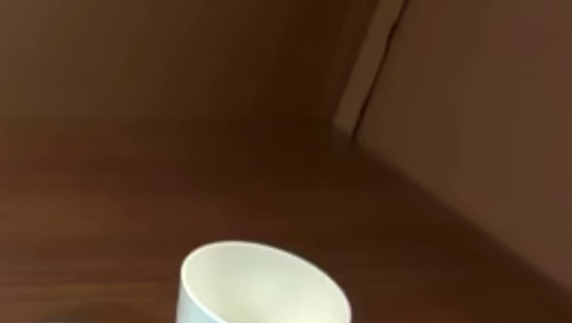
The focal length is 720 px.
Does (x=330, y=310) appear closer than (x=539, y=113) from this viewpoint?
Yes

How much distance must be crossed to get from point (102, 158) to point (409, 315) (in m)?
0.272

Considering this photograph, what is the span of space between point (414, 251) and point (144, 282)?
238mm

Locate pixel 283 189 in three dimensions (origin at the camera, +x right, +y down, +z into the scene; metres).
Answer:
(-0.005, 0.024, 0.639)

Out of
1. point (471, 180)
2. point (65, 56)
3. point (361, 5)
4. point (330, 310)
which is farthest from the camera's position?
point (361, 5)

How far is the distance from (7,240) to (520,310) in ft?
1.206

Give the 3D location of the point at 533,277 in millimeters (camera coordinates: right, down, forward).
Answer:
(186, 91, 619)

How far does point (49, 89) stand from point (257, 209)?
220mm

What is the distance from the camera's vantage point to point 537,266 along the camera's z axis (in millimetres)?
633

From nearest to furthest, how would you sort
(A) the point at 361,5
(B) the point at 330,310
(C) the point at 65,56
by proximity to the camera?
(B) the point at 330,310, (C) the point at 65,56, (A) the point at 361,5

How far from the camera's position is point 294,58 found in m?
0.770

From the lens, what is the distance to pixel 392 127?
2.494 feet

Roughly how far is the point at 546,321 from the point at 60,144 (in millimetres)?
396

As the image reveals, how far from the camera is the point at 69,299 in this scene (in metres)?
0.416

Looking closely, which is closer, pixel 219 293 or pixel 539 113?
pixel 219 293

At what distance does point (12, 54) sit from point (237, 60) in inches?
9.11

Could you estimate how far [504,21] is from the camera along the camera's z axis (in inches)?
26.09

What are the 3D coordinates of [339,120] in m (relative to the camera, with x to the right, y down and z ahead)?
(0.053, -0.045, 0.820)

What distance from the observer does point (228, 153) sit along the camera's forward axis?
67.8 cm

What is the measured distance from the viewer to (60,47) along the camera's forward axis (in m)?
0.618

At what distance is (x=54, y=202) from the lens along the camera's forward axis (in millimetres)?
512

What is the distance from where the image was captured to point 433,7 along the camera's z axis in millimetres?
720

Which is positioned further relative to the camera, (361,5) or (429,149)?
(361,5)
